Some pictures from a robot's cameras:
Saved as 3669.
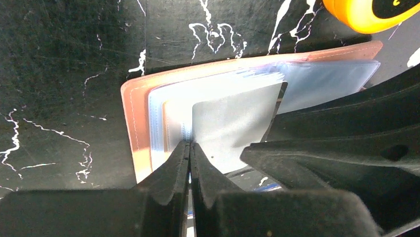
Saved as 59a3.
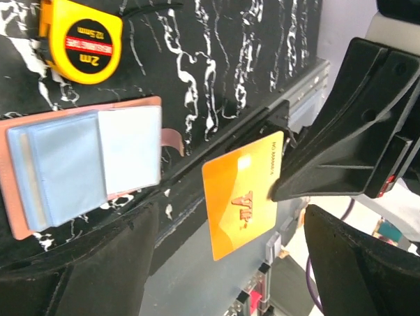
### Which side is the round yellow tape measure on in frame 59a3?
left

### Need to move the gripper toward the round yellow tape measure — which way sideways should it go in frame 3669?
right

